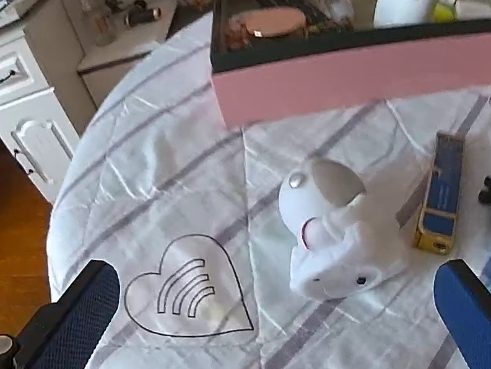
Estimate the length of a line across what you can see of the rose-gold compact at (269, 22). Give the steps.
Physical span ~ 4.6 cm
Edge pixels: (243, 25), (306, 20)
Apparent span = sqrt((306 - 243)**2 + (25 - 20)**2) = 63 px
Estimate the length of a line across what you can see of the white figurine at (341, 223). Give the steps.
Physical span ~ 6.4 cm
Edge pixels: (332, 161), (351, 293)
Apparent span = sqrt((351 - 332)**2 + (293 - 161)**2) = 133 px
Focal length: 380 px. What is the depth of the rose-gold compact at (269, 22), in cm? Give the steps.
Distance = focal length * physical span / apparent span = 380 * 4.6 / 63 = 27.7 cm
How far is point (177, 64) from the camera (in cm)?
35.4
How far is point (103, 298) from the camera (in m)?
0.094
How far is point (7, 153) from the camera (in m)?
1.547
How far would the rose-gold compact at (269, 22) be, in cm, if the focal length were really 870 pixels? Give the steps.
Distance = focal length * physical span / apparent span = 870 * 4.6 / 63 = 63.5 cm
